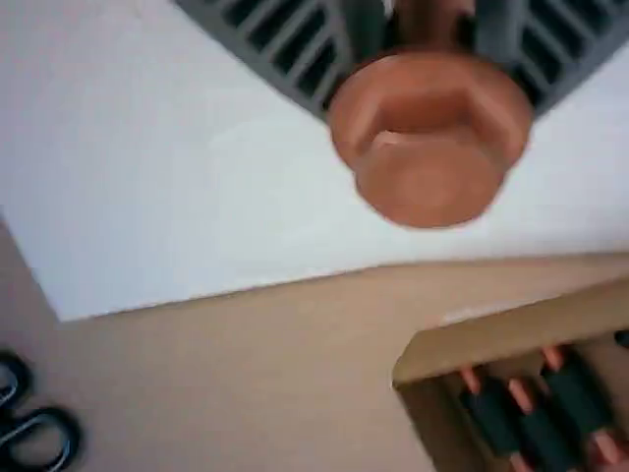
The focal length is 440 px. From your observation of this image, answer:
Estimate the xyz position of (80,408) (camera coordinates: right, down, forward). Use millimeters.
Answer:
(-161, 118, 307)

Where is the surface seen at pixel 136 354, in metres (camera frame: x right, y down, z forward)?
(-0.125, 0.083, 0.314)

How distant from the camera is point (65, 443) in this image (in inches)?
11.64

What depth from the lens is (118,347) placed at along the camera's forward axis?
0.315 m

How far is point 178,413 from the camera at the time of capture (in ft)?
1.015

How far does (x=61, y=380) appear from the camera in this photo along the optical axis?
0.311 meters

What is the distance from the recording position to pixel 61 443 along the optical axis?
0.296m

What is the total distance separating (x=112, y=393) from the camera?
313 millimetres

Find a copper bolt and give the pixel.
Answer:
(428,138)

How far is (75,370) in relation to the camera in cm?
31.4

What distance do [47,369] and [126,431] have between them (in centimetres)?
7.0

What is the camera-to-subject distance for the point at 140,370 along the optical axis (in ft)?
1.027
